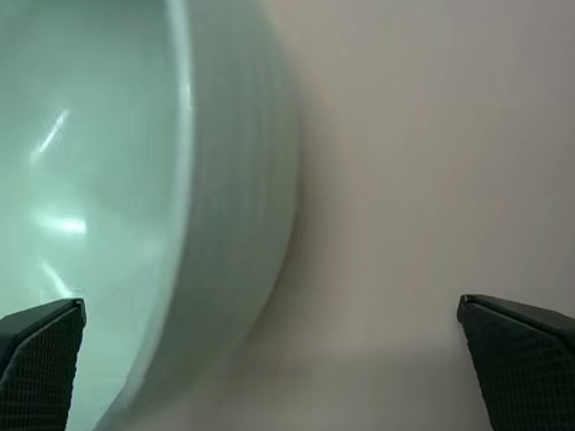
Question: Estimate how far from the lens pixel (181,41) is. Answer in millimetres.
Answer: 81 mm.

Question: Has pixel (412,370) got more than 300 mm of space between it and the camera?
Answer: No.

Question: Taking pixel (420,311) as the reference, how far behind it is pixel (47,204) in depth? Answer in millimetres.
Answer: 69 mm.

Question: Relative to the camera, is pixel (97,262) nearer than pixel (382,340)?
Answer: No.

Question: For this image, determine the depth of pixel (193,43). Answer in millimetres.
Answer: 82 mm.

Question: Determine the distance from pixel (47,204) to pixel (420,311). Answer in millimetres.
Answer: 133 mm.

